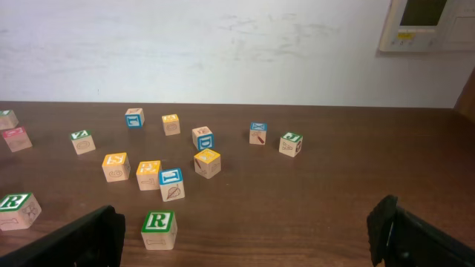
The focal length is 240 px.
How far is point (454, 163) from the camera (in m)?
0.418
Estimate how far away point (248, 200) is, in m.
0.335
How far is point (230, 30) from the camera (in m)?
0.540
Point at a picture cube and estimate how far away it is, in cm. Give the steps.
Position in the image: (291, 139)
Edge pixels: (280, 141), (301, 147)
Size in pixels = √((301 − 280)² + (147 − 141)²) = 22 px
Physical size ≈ 3.8 cm
Distance = focal length × physical size ÷ size in pixels = 240 × 3.8 ÷ 22 = 41.5 cm
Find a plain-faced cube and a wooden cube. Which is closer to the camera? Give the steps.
Plain-faced cube: pixel (116, 166), depth ≈ 35.4 cm
Wooden cube: pixel (20, 208), depth ≈ 27.9 cm
Depths: 27.9 < 35.4
Closer to the camera: wooden cube
